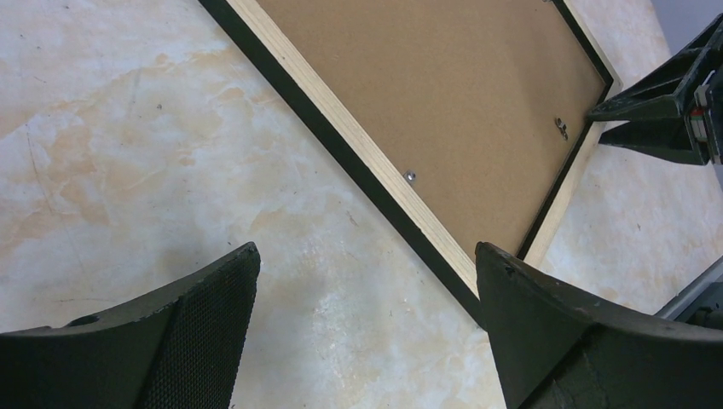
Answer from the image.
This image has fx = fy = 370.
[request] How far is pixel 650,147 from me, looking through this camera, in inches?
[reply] 12.9 inches
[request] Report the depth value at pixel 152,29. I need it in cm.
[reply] 18.3 centimeters
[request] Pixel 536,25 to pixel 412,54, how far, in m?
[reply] 0.175 meters
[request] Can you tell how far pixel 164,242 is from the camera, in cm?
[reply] 16.5 centimeters
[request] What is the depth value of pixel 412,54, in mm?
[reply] 258 millimeters
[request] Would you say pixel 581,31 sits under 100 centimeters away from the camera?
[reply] Yep
